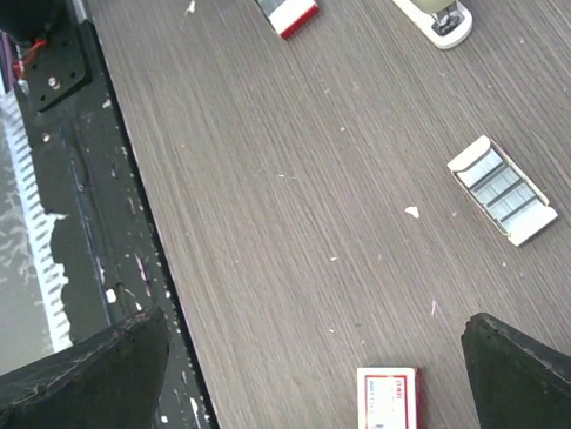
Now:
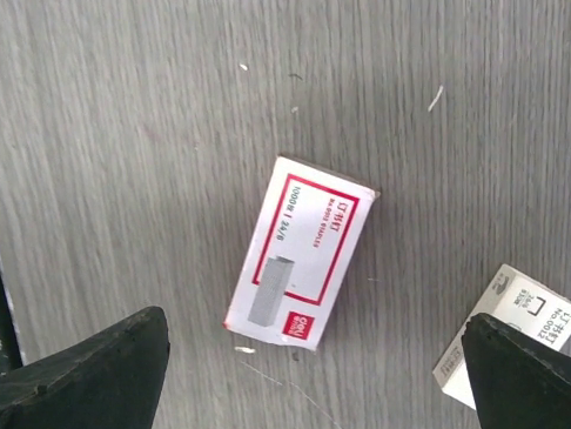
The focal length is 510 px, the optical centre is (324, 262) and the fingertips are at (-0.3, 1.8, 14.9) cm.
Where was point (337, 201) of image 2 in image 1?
[394, 380]
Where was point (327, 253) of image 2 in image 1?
[400, 413]
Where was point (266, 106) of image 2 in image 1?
[348, 345]
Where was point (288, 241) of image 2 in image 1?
[377, 413]
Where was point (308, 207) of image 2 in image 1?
[381, 390]
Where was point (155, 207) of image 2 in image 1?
[308, 421]
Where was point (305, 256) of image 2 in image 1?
[389, 419]
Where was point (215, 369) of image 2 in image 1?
out of view
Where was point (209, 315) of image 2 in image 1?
out of view
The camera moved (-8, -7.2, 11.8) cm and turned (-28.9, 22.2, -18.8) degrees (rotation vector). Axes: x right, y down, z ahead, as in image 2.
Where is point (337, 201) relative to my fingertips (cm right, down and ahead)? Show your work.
Match in image 1: (394, 380)
Lens distortion: small
With the camera's turn undone = (394, 380) rotated by (28.9, -22.2, 18.8) degrees = (193, 100)
Shift in x = 193 − 337 = -144 px
Pixels from centre = 193 − 324 = -131 px
Depth = (focal length × move right − pixels from centre × move ahead) ÷ shift = (510 × (-8) − (-131) × 11.8) ÷ (-144) = (-4080 − (-1545.8)) ÷ (-144) = -2534.2 ÷ (-144) = 17.6 cm
Right of the camera = (x − centre x) × depth ÷ focal length = (337 − 324) × 17.6 ÷ 510 = 0.4 cm
Down from the camera = (y − centre y) × depth ÷ focal length = (201 − 262) × 17.6 ÷ 510 = -2.1 cm
From the fingertips = (right, down, depth) − fingertips = (0.4, -2.1, 17.6) − (-0.3, 1.8, 14.9) = (0.7, -3.9, 2.7) cm
If I closed now, would that point be between the fingertips? no
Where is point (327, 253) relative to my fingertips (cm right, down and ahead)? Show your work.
Match in image 1: (400, 413)
Lens distortion: small
With the camera's turn undone = (400, 413) rotated by (28.9, -22.2, 18.8) degrees = (189, 134)
Shift in x = 189 − 327 = -138 px
Pixels from centre = 189 − 324 = -135 px
Depth = (focal length × move right − pixels from centre × move ahead) ÷ shift = (510 × (-8) − (-135) × 11.8) ÷ (-138) = (-4080 − (-1593)) ÷ (-138) = -2487 ÷ (-138) = 18.0 cm
Right of the camera = (x − centre x) × depth ÷ focal length = (327 − 324) × 18.0 ÷ 510 = 0.1 cm
Down from the camera = (y − centre y) × depth ÷ focal length = (253 − 262) × 18.0 ÷ 510 = -0.3 cm
From the fingertips = (right, down, depth) − fingertips = (0.1, -0.3, 18.0) − (-0.3, 1.8, 14.9) = (0.4, -2.1, 3.1) cm
If I closed now, would that point be between the fingertips? no
